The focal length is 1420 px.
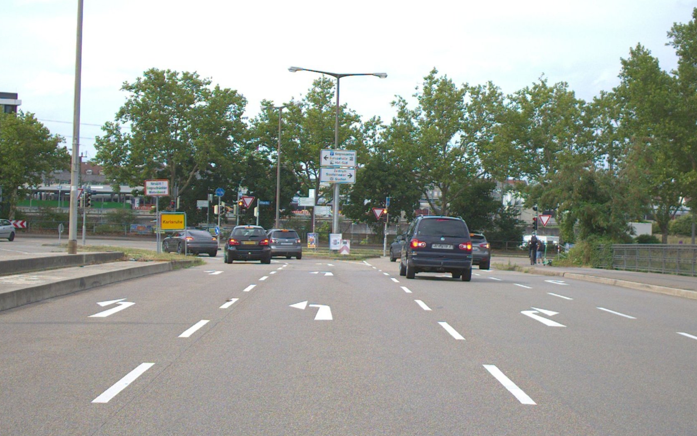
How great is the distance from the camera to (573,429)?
1009 centimetres

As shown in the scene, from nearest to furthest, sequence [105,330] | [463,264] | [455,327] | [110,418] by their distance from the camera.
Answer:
[110,418] < [105,330] < [455,327] < [463,264]

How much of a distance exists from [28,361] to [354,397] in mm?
3985

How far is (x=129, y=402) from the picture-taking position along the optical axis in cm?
1106

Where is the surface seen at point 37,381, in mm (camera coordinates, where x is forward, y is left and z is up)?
(12292, 2685, -1402)

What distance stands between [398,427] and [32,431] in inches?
98.2

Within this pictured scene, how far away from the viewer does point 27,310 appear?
823 inches

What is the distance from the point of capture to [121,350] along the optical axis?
15.0 meters

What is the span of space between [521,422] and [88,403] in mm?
3332

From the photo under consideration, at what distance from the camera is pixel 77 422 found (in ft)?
32.8

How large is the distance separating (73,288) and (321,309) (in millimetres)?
5965

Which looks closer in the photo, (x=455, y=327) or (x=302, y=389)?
(x=302, y=389)

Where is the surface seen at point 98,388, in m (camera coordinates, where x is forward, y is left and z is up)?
(11.83, 2.08, -1.41)

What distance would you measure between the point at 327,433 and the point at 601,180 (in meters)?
58.8

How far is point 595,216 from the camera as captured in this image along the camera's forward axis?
67.5 m

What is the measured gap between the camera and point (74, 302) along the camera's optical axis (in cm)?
2279

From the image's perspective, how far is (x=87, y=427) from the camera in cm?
976

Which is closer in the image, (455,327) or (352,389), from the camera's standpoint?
(352,389)

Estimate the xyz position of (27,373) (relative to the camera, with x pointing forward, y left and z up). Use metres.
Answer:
(12.82, 2.89, -1.39)

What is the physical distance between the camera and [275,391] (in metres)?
11.9

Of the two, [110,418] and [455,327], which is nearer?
[110,418]

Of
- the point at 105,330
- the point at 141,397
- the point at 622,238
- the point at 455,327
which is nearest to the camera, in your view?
the point at 141,397

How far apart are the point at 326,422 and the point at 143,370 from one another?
3620mm
